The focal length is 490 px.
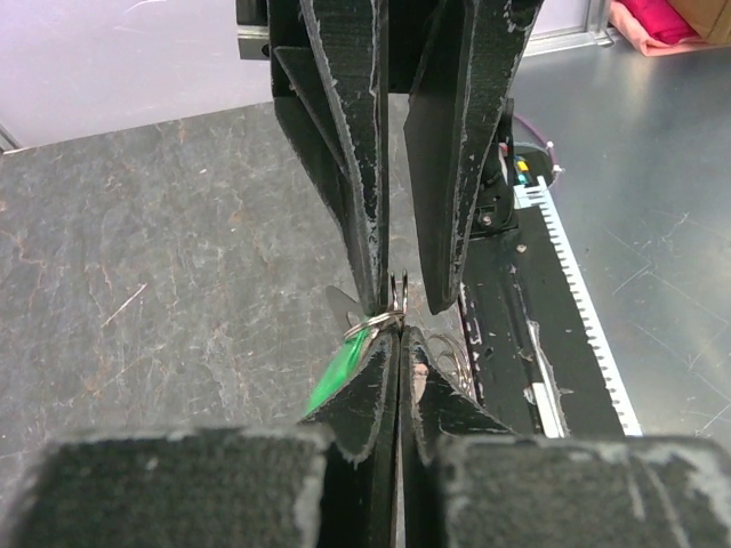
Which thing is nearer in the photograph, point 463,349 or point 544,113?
point 463,349

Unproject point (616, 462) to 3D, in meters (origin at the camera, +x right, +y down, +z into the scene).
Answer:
(0.017, 0.013, 0.031)

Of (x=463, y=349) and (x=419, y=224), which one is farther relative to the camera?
(x=463, y=349)

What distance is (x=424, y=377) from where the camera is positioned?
0.340ft

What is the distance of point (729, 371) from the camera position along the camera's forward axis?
0.411m

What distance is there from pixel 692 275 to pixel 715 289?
24 mm

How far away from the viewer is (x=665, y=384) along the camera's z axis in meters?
0.417

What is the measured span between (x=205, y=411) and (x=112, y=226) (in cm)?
34.2

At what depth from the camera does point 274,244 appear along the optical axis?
0.620 meters

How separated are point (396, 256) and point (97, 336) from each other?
0.355m

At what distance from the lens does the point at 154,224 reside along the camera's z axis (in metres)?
0.689

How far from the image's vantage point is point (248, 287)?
58.7 cm

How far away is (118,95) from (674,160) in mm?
847

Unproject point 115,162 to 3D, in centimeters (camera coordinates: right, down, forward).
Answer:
(-38.5, -17.2, 79.6)

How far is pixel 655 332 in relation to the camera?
44.7 centimetres

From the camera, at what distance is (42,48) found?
2.581 ft

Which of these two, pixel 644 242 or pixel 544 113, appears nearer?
pixel 644 242
